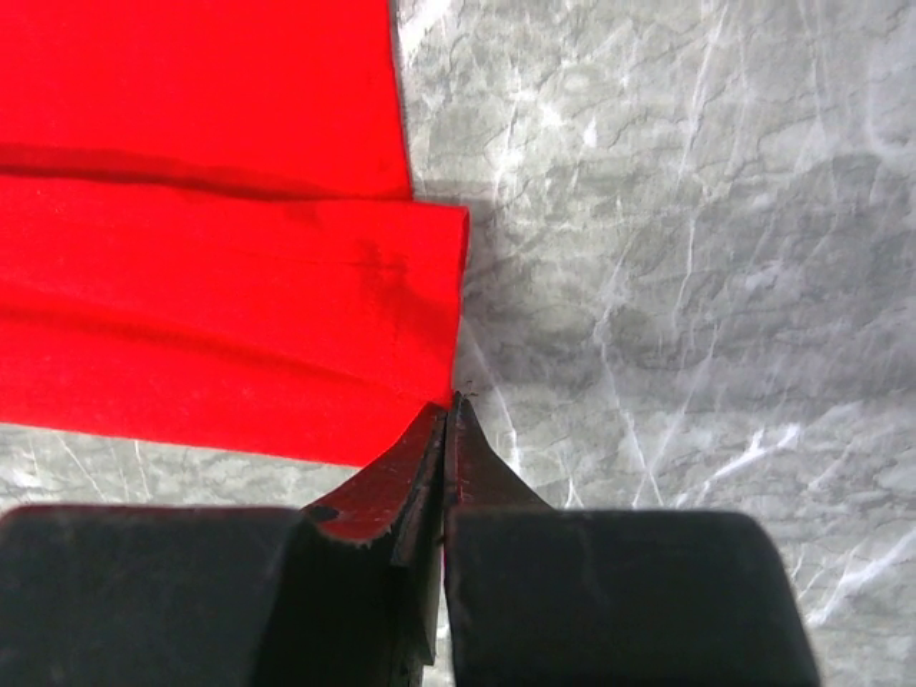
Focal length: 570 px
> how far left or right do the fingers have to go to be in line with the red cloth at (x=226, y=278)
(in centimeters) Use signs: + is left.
6
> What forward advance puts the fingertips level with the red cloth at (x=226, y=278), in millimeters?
34
